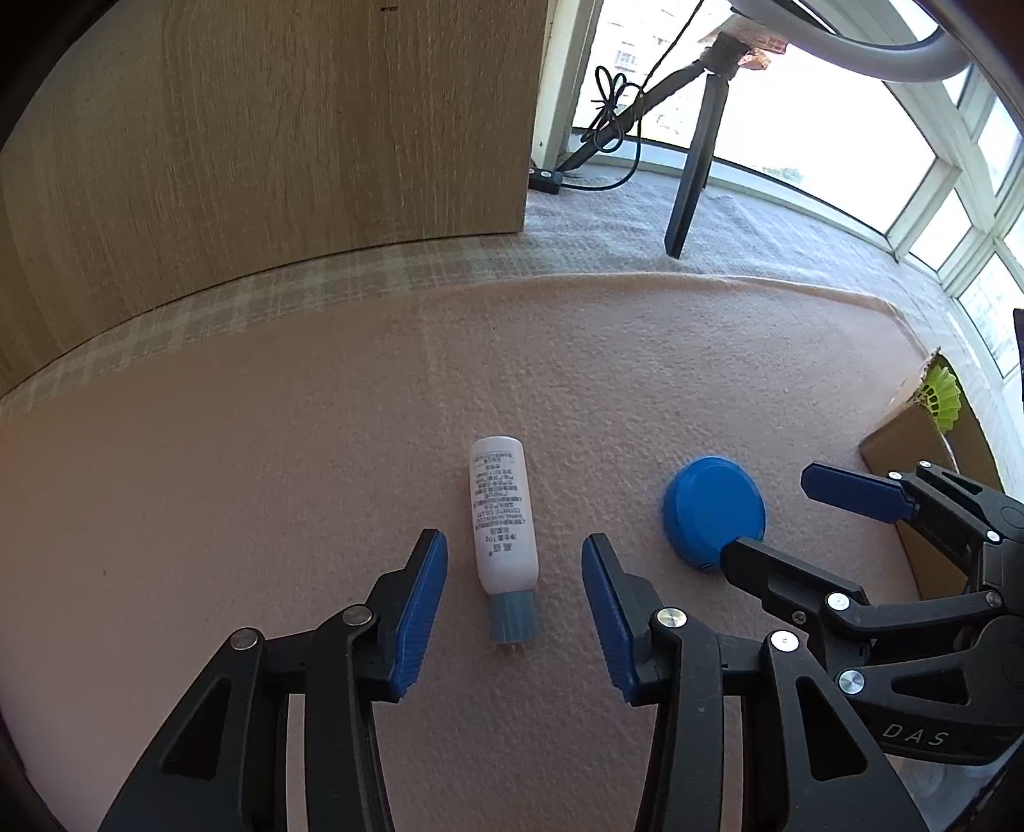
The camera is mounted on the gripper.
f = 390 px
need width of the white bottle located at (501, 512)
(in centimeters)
2.1 centimeters.

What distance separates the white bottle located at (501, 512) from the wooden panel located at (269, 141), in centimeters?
22.2 centimeters.

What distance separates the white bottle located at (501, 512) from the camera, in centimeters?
13.0 centimeters.

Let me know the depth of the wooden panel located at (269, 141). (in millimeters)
134 millimeters.

